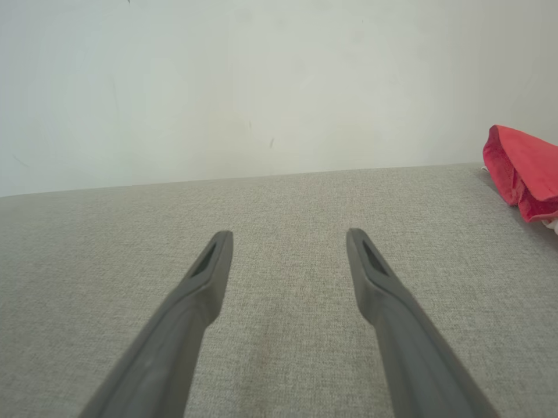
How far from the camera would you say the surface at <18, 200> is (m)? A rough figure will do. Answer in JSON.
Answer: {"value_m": 0.33}
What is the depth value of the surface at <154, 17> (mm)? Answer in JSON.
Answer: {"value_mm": 473}
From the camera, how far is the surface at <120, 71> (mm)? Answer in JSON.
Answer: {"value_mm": 526}
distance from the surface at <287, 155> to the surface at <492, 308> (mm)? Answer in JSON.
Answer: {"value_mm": 429}
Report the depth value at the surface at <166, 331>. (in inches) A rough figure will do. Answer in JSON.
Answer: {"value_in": 3}
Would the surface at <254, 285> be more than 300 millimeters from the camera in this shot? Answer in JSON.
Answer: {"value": false}
